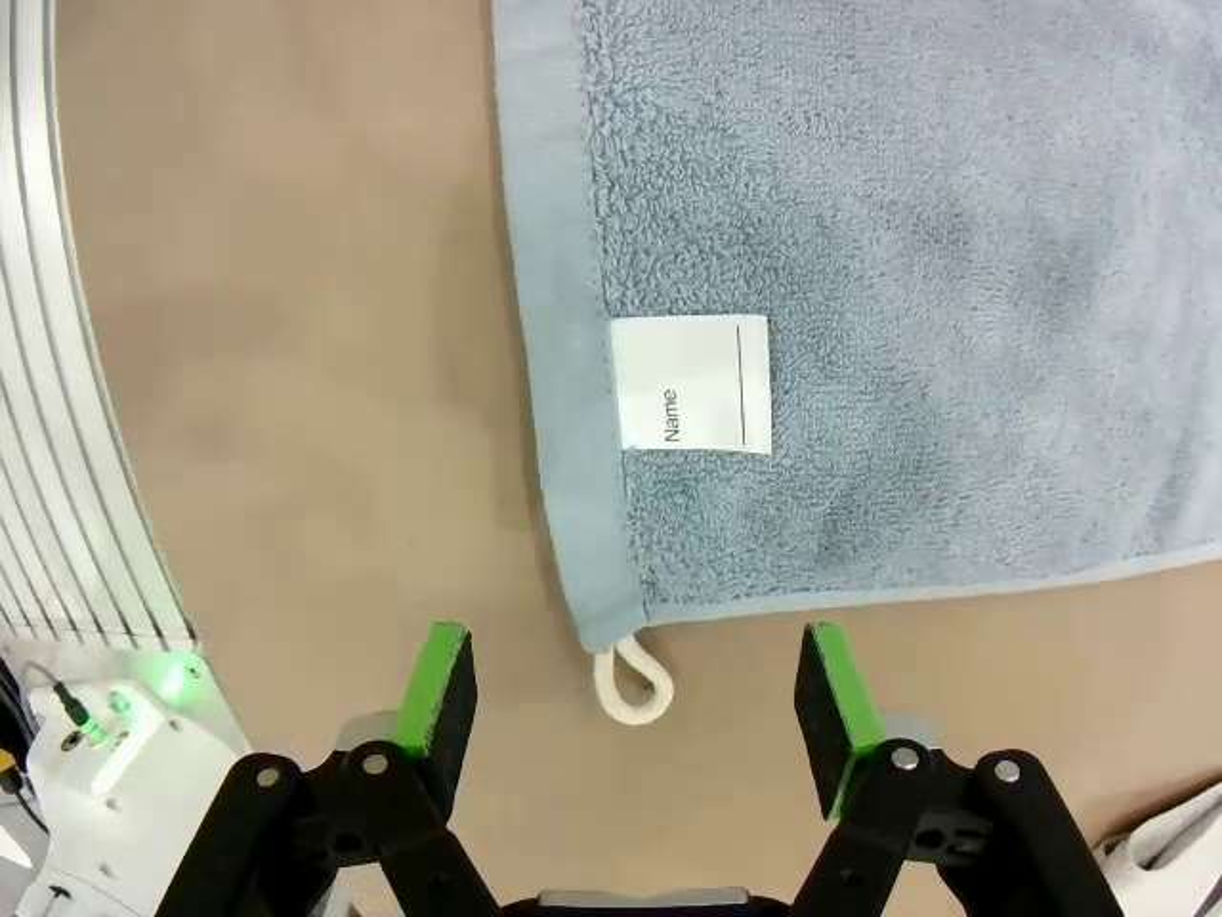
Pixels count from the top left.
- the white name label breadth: 34 mm
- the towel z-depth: 136 mm
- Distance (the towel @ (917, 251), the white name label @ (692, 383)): 59 mm
